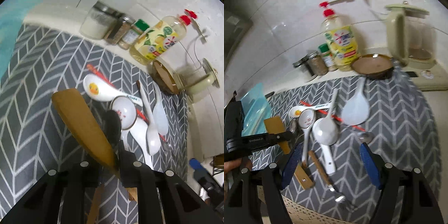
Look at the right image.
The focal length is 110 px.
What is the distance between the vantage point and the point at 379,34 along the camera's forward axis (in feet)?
0.966

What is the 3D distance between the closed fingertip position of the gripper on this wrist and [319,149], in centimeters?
9.4

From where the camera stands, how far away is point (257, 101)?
0.898 ft

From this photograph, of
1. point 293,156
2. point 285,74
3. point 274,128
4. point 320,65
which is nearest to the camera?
point 293,156

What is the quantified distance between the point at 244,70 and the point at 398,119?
86.4cm

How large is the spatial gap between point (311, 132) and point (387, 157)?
0.574ft

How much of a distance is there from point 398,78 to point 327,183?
282mm

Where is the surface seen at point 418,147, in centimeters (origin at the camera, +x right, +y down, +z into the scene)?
(14.8, 6.1, 13.7)

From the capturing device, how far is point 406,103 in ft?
0.661

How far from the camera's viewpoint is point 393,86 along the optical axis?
9.56 inches

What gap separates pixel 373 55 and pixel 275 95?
1.473 ft

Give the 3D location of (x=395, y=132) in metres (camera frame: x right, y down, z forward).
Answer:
(0.111, 0.038, 0.174)

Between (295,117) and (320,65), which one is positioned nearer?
(295,117)

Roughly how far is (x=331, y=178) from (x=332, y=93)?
228 millimetres

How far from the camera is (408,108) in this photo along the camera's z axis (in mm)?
192

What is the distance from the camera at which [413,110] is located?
18.4 centimetres

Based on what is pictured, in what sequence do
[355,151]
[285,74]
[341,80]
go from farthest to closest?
1. [285,74]
2. [341,80]
3. [355,151]

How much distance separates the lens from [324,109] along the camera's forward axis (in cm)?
27.8

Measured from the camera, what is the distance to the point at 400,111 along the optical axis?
0.643ft

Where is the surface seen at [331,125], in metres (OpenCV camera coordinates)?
(-0.008, 0.027, 0.209)

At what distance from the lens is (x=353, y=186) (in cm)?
14.1

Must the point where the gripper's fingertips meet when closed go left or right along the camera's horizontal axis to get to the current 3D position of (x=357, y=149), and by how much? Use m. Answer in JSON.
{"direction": "right", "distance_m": 0.045}

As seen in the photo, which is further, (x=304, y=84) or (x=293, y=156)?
(x=304, y=84)

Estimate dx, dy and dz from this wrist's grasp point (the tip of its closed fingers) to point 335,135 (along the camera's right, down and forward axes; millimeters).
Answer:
(6, 3, 78)

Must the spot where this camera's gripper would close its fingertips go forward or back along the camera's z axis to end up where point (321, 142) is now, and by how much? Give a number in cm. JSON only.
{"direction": "forward", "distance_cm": 7.1}

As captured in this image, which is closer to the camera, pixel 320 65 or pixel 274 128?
pixel 274 128

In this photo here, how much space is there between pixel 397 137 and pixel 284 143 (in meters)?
0.232
